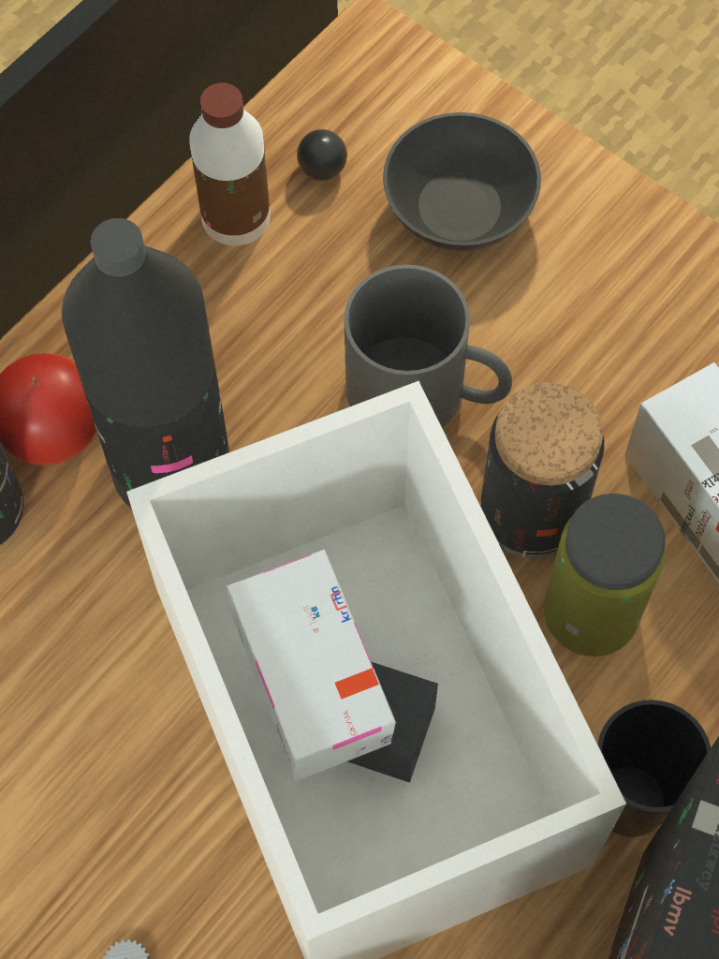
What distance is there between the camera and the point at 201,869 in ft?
3.874

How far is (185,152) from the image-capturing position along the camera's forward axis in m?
1.498

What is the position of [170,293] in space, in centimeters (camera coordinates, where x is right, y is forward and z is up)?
(-11.3, 106.0, 11.1)

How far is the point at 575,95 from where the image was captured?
2268 mm

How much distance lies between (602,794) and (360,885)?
0.219 metres

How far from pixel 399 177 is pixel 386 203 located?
2.6 cm

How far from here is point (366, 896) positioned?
39.54 inches

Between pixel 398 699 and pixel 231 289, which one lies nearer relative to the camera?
pixel 398 699

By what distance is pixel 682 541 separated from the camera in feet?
4.188

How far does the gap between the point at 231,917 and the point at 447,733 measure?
0.191m

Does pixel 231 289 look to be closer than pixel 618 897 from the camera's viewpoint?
No

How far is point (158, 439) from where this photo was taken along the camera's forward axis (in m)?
1.162

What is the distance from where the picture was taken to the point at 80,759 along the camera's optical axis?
121.2cm

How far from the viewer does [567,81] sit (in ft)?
7.474

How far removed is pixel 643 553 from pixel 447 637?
0.183 metres

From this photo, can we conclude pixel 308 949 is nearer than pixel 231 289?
Yes

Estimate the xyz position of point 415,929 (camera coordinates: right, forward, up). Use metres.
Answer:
(0.035, 1.113, -0.283)
